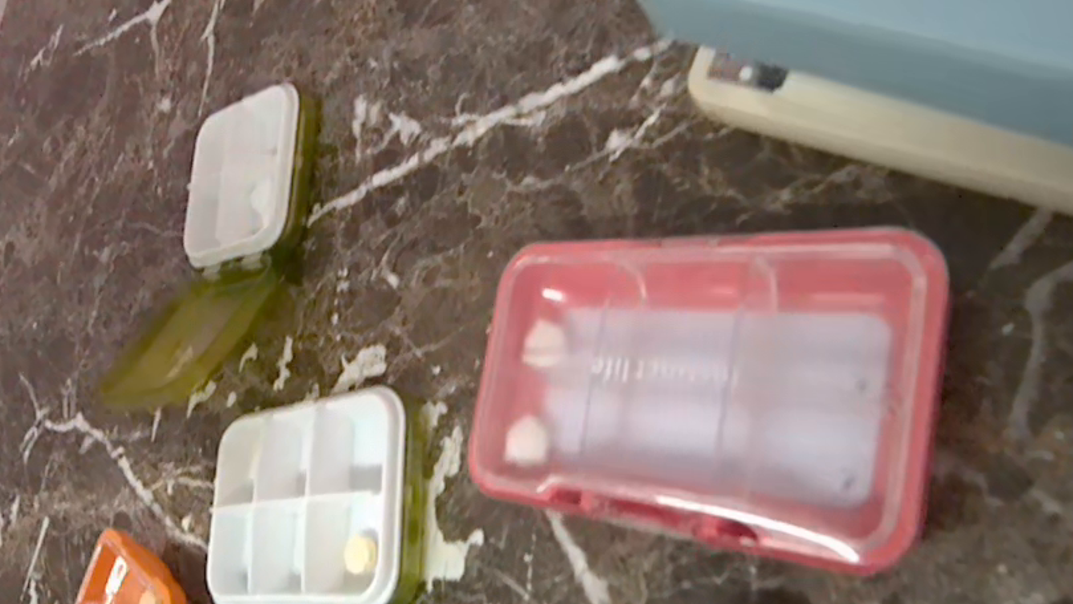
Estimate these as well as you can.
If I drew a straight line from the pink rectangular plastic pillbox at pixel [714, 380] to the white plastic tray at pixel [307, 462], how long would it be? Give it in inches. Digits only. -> 5.4
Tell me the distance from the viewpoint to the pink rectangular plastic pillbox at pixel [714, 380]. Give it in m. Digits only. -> 0.221
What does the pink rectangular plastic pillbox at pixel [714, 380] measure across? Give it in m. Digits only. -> 0.066
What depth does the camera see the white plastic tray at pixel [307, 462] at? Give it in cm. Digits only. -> 29.7
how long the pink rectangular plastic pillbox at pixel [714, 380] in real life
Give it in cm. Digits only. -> 11.3
